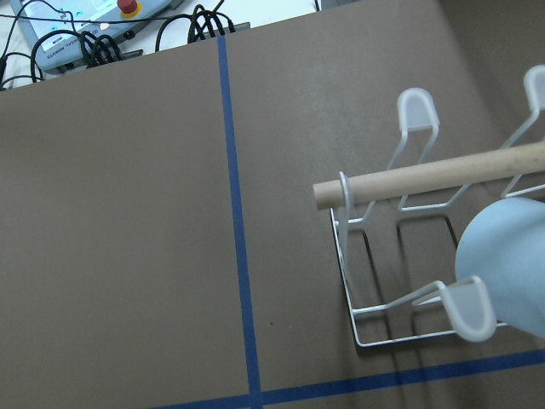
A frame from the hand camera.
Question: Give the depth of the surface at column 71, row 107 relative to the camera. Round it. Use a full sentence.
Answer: Measured from the camera, the surface at column 71, row 107 is 48 cm away.

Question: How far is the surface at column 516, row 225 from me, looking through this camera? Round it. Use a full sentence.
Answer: Looking through the camera, the surface at column 516, row 225 is about 21 cm away.

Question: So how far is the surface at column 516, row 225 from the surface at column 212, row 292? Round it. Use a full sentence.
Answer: The 3D distance between the surface at column 516, row 225 and the surface at column 212, row 292 comes to 25 cm.

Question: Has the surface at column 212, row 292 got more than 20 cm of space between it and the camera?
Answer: Yes

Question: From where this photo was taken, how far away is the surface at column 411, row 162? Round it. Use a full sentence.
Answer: The distance between the camera and the surface at column 411, row 162 comes out to 37 cm.

